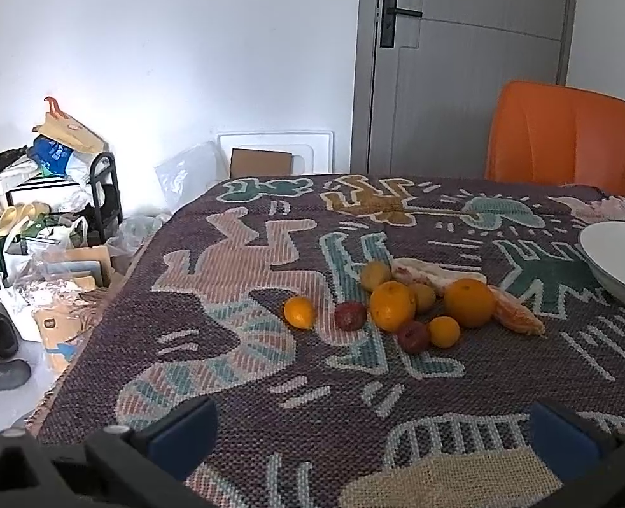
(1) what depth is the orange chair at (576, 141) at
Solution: 0.930 metres
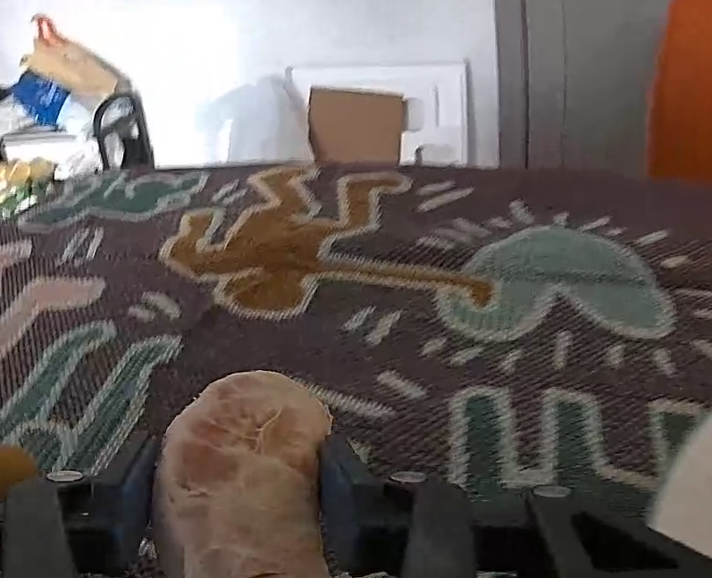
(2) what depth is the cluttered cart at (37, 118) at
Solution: 1.649 metres
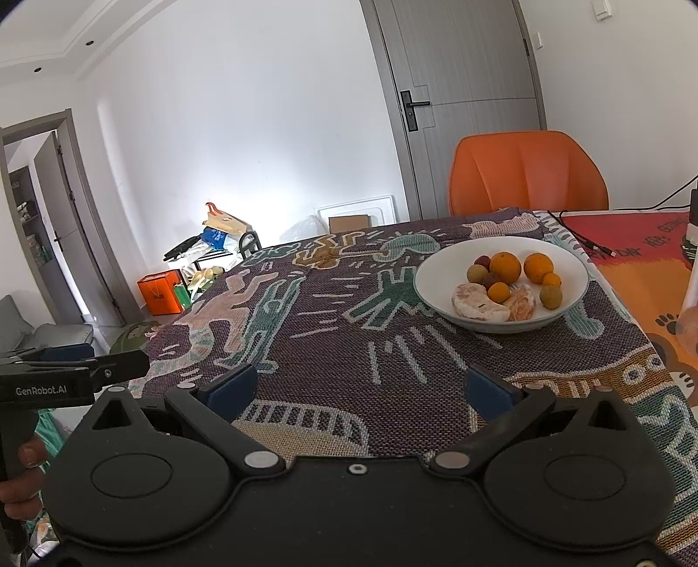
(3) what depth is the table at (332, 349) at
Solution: 0.359 metres
